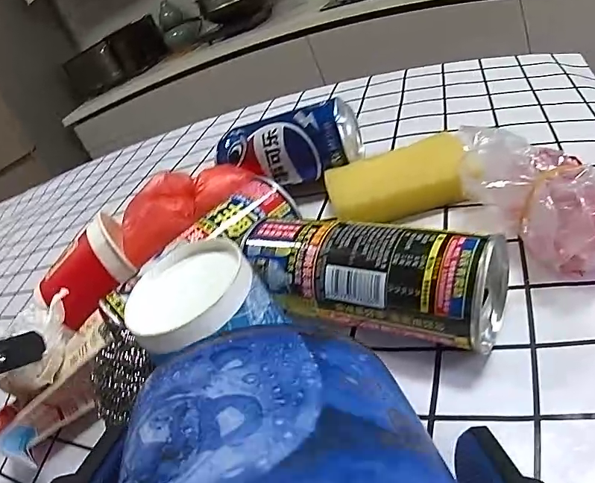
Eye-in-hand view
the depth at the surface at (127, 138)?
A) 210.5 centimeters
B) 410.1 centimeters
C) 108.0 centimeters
A) 210.5 centimeters
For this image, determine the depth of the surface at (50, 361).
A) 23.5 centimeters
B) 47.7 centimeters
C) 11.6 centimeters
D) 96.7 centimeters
A) 23.5 centimeters
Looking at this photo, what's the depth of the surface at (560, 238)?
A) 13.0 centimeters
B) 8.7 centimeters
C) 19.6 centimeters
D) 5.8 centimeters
C) 19.6 centimeters
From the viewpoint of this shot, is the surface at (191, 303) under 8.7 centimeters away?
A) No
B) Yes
A) No
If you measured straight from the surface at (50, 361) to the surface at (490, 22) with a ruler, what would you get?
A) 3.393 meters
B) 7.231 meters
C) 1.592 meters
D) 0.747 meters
C) 1.592 meters
